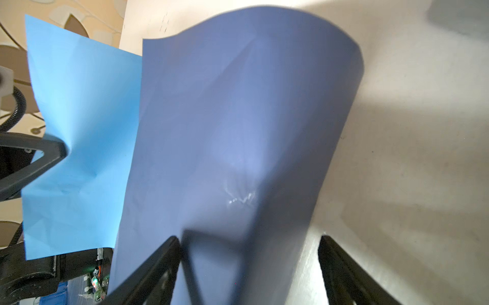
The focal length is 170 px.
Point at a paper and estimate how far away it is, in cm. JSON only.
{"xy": [85, 76], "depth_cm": 15.3}
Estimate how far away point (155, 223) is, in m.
0.115
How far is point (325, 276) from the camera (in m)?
0.090
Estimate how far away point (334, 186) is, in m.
0.118
